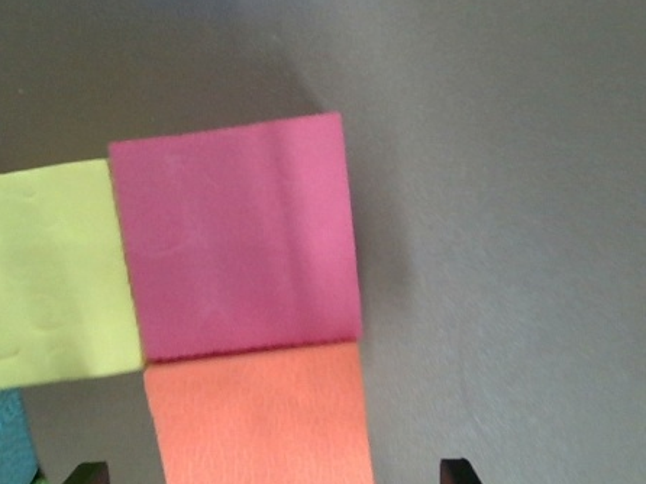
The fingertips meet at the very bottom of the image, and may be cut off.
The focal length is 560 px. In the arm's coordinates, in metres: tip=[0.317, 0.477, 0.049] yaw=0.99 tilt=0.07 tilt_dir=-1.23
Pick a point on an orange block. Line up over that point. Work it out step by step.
Orange block: at (268, 451)
Going straight down, the gripper lands at: (276, 467)
Gap right in the picture: about -0.001 m
Gap up in the picture: about 0.009 m
Picture right, in the arm's axes = (cos(yaw), sin(yaw)) = (cos(0.99), sin(0.99)) = (0.549, 0.836)
Picture up, in the arm's axes = (-sin(yaw), cos(yaw)) = (-0.836, 0.549)
Move = gap right * picture right + gap up * picture up = -0.001 * (0.549, 0.836) + 0.009 * (-0.836, 0.549) = (-0.008, 0.004) m
Goal = tip + move = (0.317, 0.477) + (-0.008, 0.004) = (0.309, 0.481) m
Distance to move = sqrt((-0.008)^2 + 0.004^2) = 0.009 m
Already lined up (within 0.02 m)? 0.009 < 0.02, so yes
